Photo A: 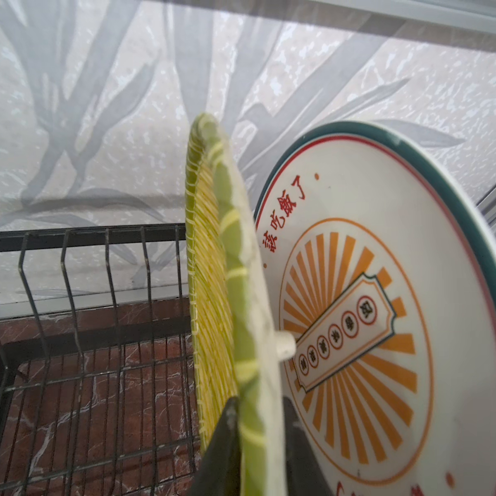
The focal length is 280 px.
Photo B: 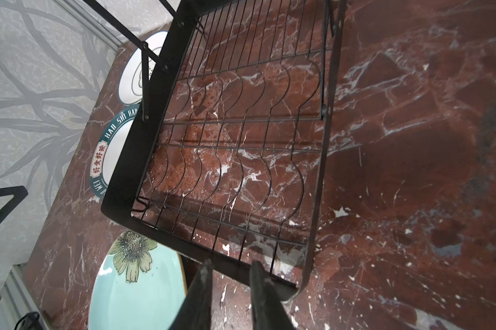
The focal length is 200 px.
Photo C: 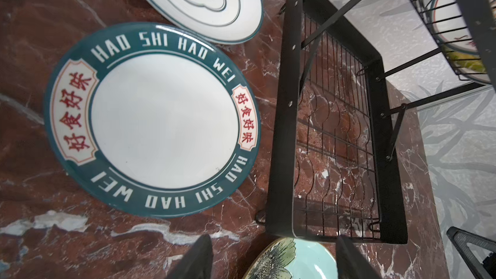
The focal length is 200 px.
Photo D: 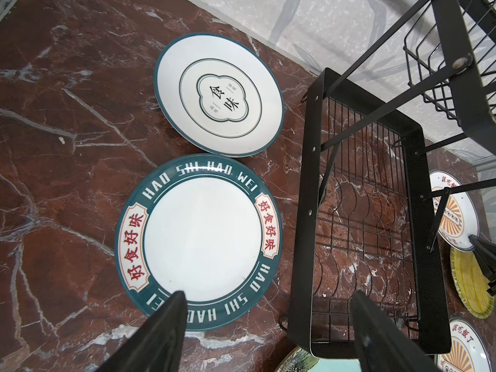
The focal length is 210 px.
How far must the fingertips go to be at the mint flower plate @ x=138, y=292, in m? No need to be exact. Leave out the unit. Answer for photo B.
0.27
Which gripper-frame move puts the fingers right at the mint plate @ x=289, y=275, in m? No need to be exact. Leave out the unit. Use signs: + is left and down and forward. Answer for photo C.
(-0.02, 0.18, 0.09)
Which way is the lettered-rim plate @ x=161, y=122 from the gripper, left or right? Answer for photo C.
left
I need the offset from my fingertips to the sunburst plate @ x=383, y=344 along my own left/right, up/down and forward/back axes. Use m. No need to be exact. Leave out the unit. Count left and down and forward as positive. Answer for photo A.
(-0.05, -0.01, 0.02)
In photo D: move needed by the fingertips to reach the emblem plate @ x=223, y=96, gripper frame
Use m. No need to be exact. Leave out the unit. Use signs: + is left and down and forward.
(0.08, -0.06, 0.30)
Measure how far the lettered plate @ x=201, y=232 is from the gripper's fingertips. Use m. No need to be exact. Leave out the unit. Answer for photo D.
0.20
